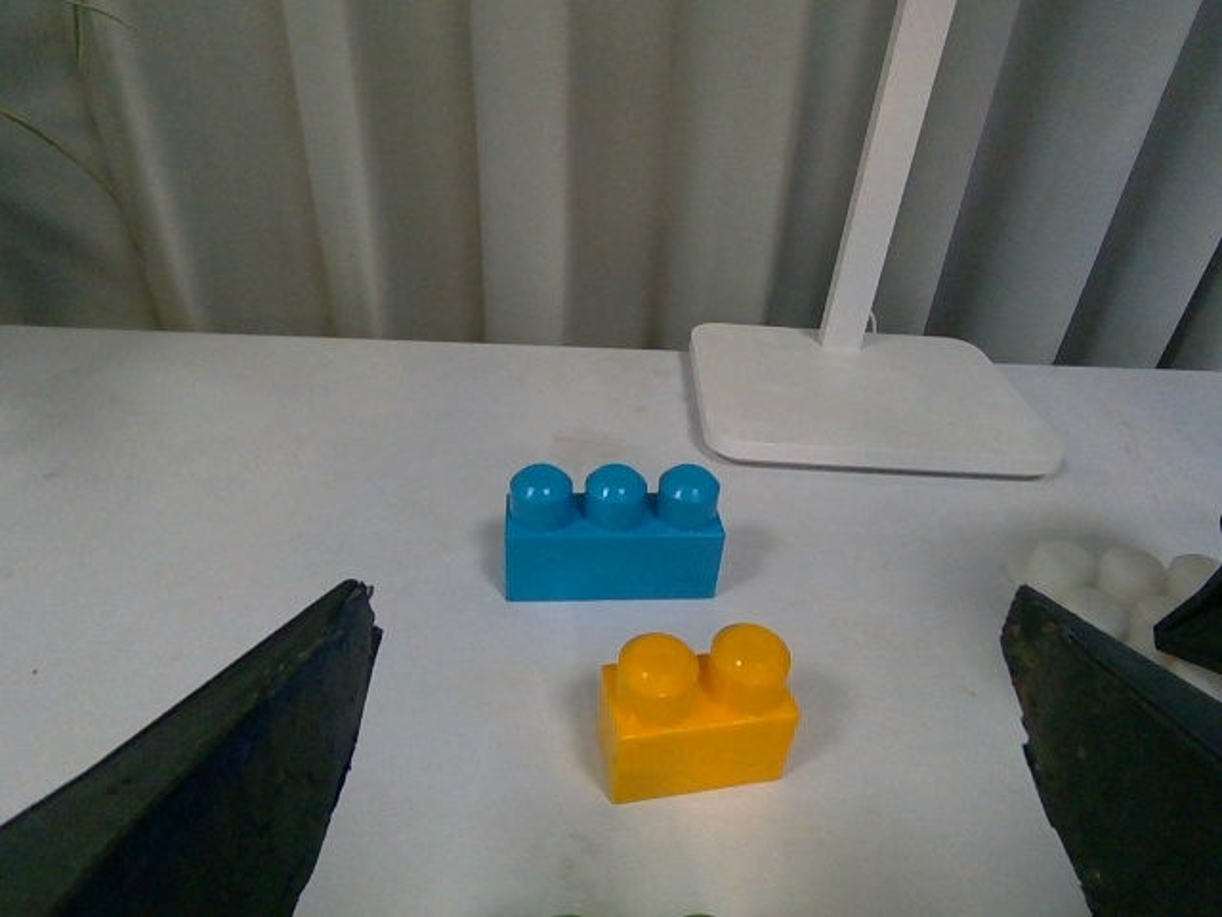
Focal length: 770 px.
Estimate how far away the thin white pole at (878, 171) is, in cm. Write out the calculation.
Physical size: about 3.1 cm
Opposite edges: (858, 166), (907, 178)
Apparent size = sqrt((907 - 858)^2 + (178 - 166)^2) = 50 px
Depth = focal length * physical size / apparent size = 770 * 3.1 / 50 = 47.7 cm
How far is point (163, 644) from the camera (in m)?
0.319
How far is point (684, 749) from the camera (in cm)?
25.3
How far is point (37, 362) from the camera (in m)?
0.525
